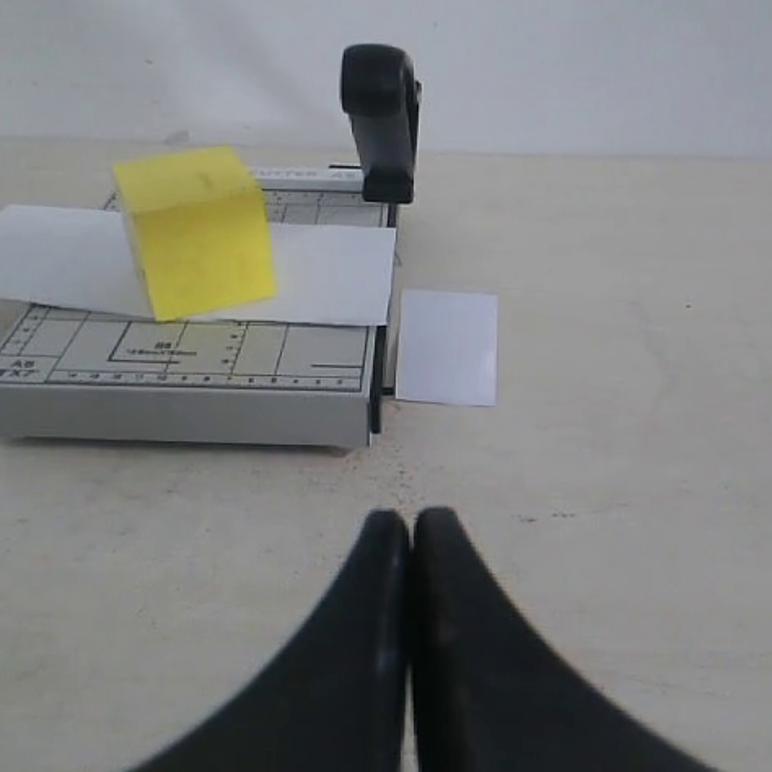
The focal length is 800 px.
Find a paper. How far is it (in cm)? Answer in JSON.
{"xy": [448, 329], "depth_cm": 46.1}
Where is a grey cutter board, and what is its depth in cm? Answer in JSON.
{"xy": [72, 373], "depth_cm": 36.9}
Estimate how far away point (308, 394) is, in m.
0.358
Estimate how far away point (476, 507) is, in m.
0.352
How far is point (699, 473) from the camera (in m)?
0.369
